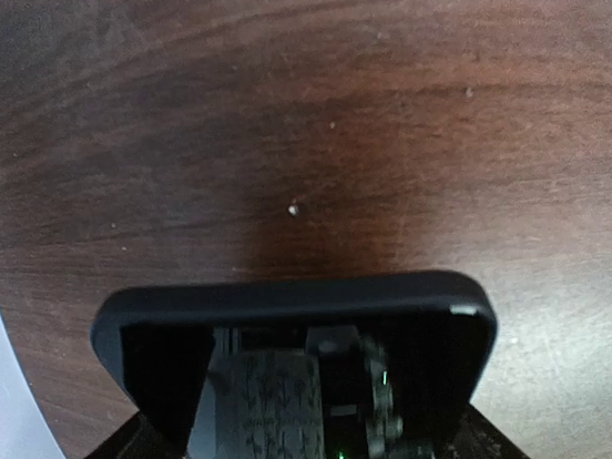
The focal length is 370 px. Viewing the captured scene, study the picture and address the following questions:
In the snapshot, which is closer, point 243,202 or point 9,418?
point 243,202

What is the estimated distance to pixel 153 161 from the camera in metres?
0.113

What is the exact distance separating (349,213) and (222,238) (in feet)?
0.134

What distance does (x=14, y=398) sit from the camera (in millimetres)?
150

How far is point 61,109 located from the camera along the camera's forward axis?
0.112 m

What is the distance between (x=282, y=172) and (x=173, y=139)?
37 millimetres

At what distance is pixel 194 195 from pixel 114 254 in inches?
1.57

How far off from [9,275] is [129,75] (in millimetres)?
108

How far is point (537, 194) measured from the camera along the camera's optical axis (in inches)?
4.05

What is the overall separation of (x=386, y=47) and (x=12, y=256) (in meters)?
0.169

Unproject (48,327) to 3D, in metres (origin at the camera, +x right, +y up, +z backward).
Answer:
(-0.115, -0.044, -0.136)

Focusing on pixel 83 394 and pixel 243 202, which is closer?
pixel 243 202

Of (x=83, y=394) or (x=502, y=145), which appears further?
(x=83, y=394)

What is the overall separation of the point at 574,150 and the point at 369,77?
2.81 inches

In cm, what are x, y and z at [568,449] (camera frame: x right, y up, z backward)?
(12.3, -10.4, -12.5)

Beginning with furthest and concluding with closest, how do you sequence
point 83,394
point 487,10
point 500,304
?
point 83,394 > point 500,304 > point 487,10

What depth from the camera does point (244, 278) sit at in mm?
119

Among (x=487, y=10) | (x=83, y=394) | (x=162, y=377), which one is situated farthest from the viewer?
(x=83, y=394)

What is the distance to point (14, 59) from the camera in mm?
109

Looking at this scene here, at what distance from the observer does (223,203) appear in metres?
0.114

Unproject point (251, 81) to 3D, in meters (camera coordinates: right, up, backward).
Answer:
(-0.016, 0.044, -0.104)

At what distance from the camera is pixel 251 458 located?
0.229 feet

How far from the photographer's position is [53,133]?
11.4 cm
